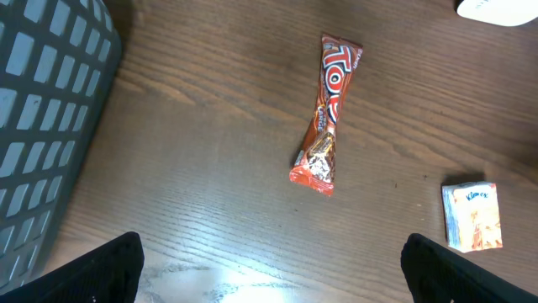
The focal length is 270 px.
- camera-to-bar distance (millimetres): 307
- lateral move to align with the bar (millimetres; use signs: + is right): +62
